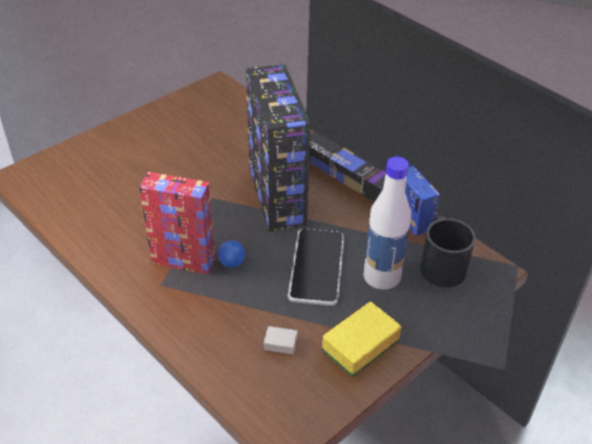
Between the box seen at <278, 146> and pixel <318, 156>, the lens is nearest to the box seen at <278, 146>.
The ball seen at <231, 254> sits 120.7 cm from the camera.
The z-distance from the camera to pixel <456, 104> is 156.1 cm.
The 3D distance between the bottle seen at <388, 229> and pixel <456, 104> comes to 54.5 cm.
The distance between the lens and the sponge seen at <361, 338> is 109.1 cm.
